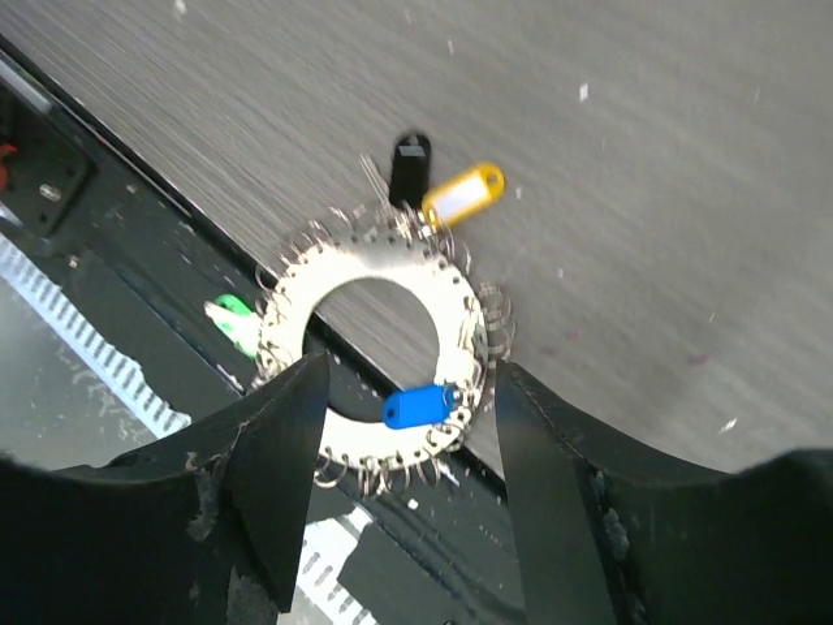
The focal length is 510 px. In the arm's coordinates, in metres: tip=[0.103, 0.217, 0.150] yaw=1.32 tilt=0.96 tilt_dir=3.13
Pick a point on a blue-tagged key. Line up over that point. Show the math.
Blue-tagged key: at (419, 408)
Where the gripper would land: (493, 355)
Gap right in the image ≈ -0.039 m
Gap up in the image ≈ -0.030 m
Image right, in the arm's axes = (cos(yaw), sin(yaw)) = (cos(1.32), sin(1.32)) = (0.248, 0.969)
Image up, in the arm's axes = (-sin(yaw), cos(yaw)) = (-0.969, 0.248)
Move = gap right · image right + gap up · image up = -0.039 · (0.248, 0.969) + (-0.030) · (-0.969, 0.248) = (0.019, -0.045) m
New position = tip + move = (0.103, 0.217) + (0.019, -0.045) = (0.122, 0.172) m
Length of the move = √(0.019² + (-0.045)²) = 0.049 m
Already lined up (within 0.02 m)? 0.049 ≥ 0.02, so no
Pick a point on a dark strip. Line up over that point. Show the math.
Dark strip: at (145, 279)
Where the gripper would land: (493, 355)
Gap right in the image ≈ -0.237 m
Gap up in the image ≈ 0.047 m
Image right, in the arm's axes = (cos(yaw), sin(yaw)) = (cos(1.32), sin(1.32)) = (0.248, 0.969)
Image up, in the arm's axes = (-sin(yaw), cos(yaw)) = (-0.969, 0.248)
Move = gap right · image right + gap up · image up = -0.237 · (0.248, 0.969) + 0.047 · (-0.969, 0.248) = (-0.104, -0.218) m
New position = tip + move = (0.103, 0.217) + (-0.104, -0.218) = (-0.001, -0.001) m
Length of the move = √((-0.104)² + (-0.218)²) = 0.242 m
Already lined up (within 0.02 m)? 0.242 ≥ 0.02, so no
